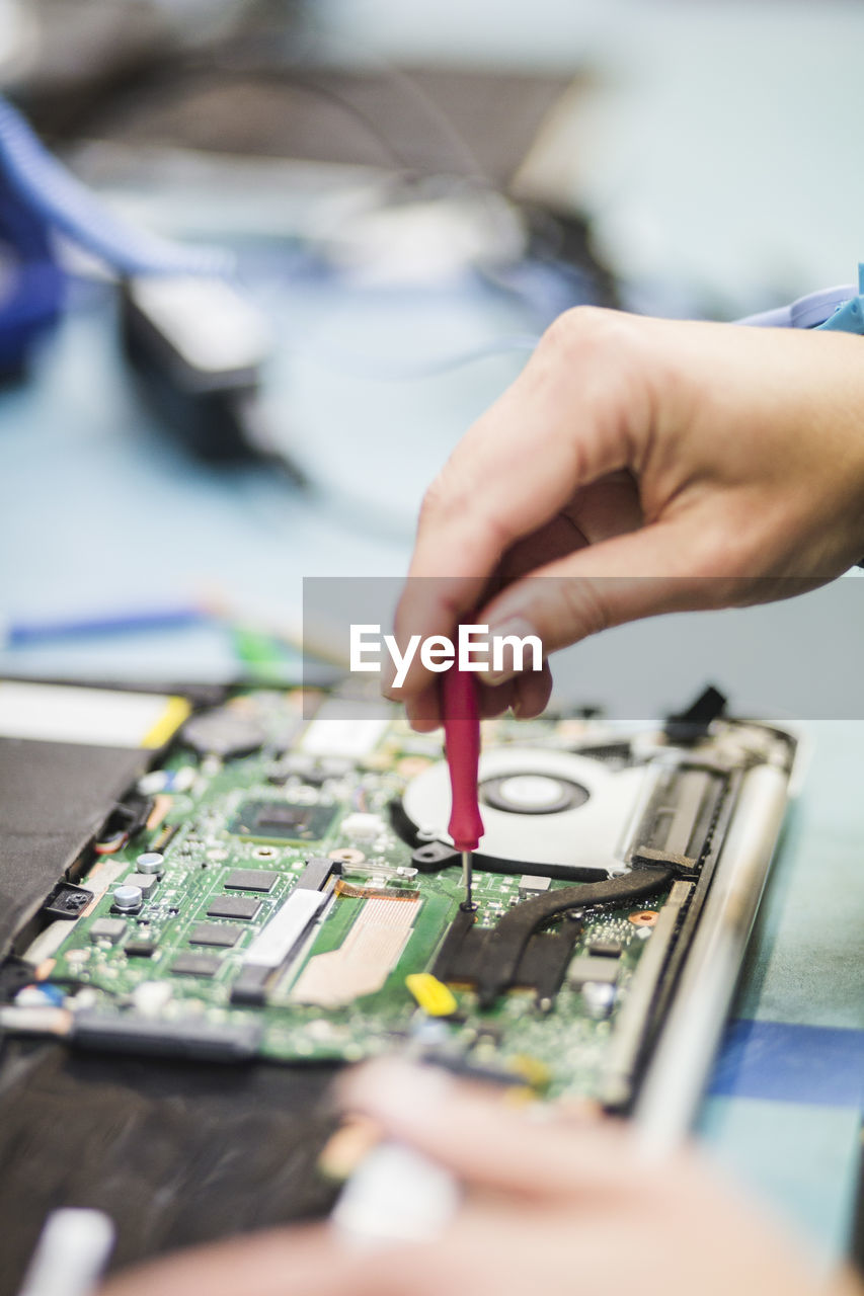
What's the z-distance of point (178, 1001) from the camera? A rough figure will do. Spell it out. Fifty-two centimetres
What's the z-distance of the integrated circuit chip at (283, 820) from the camera? A rough figure will do. Spell it out. Sixty-one centimetres
What's the z-distance of the pink screwdriver from the camera? A rough figure will do. Spell it out. Fifty-six centimetres
What's the z-distance of the green circuit board from the camera? A rough figure will do. Spell it out. Fifty-seven centimetres
What's the z-distance of point (623, 378) from the camera? A rough figure will do. Spell it out. Fifty-four centimetres
